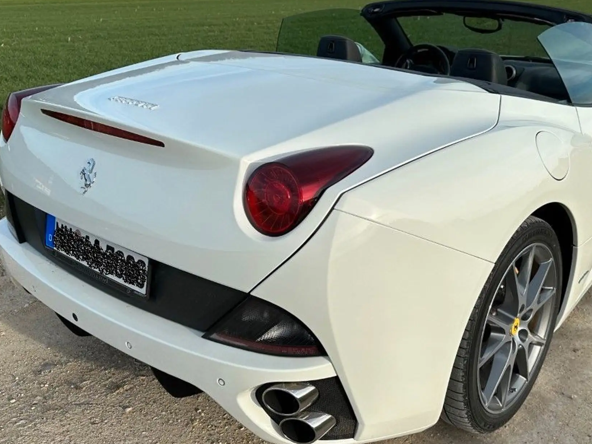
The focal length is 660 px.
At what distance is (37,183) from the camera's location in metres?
2.35

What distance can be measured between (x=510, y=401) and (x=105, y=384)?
159 cm

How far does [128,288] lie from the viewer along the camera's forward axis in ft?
6.85

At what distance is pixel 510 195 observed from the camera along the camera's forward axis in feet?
6.75

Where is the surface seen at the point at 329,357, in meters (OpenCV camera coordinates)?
(0.09, 0.36, 1.77)

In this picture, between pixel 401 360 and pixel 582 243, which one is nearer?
pixel 401 360

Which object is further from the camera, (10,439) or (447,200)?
(10,439)

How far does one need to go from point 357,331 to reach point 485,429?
0.86 m

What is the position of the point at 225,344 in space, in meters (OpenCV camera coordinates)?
(-0.19, 0.33, 1.85)

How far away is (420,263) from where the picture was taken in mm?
1815

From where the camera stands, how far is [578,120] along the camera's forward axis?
8.41 ft

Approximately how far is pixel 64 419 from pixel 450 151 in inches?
67.7

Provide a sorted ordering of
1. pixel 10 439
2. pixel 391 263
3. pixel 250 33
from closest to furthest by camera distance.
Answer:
pixel 391 263
pixel 10 439
pixel 250 33

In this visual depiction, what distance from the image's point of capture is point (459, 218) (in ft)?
6.23

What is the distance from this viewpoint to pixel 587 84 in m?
2.85

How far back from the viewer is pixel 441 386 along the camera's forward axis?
201 centimetres

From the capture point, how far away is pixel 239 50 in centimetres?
326

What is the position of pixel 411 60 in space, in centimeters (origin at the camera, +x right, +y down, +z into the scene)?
(64, -90, 362)

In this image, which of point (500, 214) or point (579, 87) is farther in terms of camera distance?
point (579, 87)

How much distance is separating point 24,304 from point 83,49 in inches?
576

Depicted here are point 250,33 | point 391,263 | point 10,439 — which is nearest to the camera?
point 391,263

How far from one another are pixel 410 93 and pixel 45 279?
1382 millimetres

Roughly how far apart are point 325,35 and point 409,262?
201 cm
